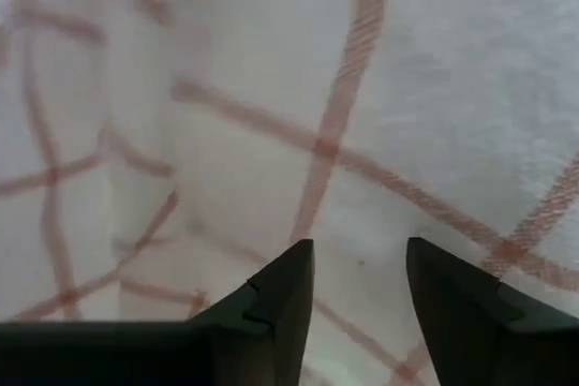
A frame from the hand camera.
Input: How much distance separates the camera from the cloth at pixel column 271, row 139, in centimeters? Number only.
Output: 13.9
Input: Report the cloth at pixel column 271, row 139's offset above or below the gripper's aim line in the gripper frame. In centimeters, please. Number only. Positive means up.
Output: +2.9
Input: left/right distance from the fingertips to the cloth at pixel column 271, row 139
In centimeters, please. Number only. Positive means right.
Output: -3.5
